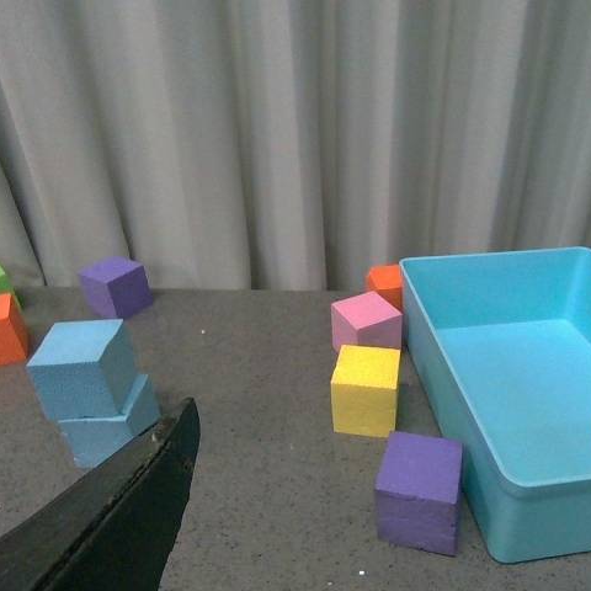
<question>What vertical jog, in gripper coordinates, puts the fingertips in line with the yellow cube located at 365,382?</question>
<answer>212 mm down.</answer>
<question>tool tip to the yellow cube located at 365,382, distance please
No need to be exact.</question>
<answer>Roughly 341 mm.</answer>
